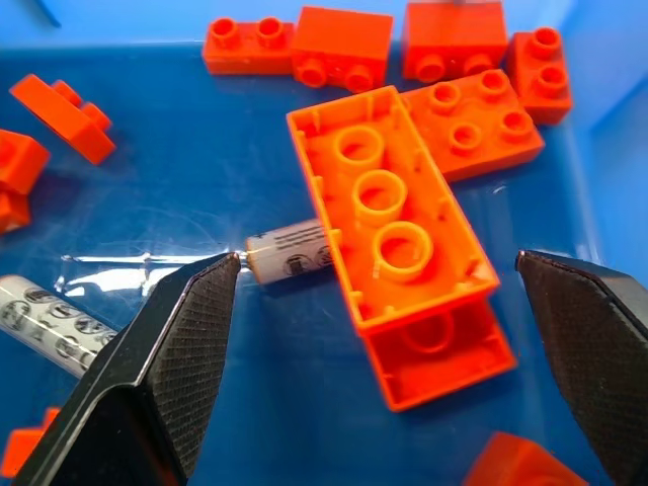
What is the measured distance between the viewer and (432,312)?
87 mm

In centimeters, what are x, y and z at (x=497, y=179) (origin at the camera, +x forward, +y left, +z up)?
(12.2, -5.5, 1.9)

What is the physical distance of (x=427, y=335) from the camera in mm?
100

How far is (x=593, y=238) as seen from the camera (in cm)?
11.0

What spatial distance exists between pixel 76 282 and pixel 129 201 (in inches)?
1.15

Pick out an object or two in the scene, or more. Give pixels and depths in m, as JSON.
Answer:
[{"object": "upturned orange brick", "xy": [390, 213], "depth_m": 0.093}, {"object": "battery", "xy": [289, 254], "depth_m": 0.106}]

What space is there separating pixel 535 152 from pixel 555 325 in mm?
57

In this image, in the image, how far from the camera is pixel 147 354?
6.0 centimetres

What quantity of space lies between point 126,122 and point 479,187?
0.12m

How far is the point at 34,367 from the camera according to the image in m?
0.11

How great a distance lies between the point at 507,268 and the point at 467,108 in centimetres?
5.0

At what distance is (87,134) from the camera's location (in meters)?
0.12

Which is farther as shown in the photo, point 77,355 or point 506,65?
point 506,65

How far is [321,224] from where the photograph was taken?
0.11m

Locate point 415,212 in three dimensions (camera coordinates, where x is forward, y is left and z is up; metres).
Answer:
(0.100, -0.024, 0.008)

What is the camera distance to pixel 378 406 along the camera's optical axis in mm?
100

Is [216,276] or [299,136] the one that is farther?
[299,136]

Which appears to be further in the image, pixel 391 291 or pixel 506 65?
pixel 506 65
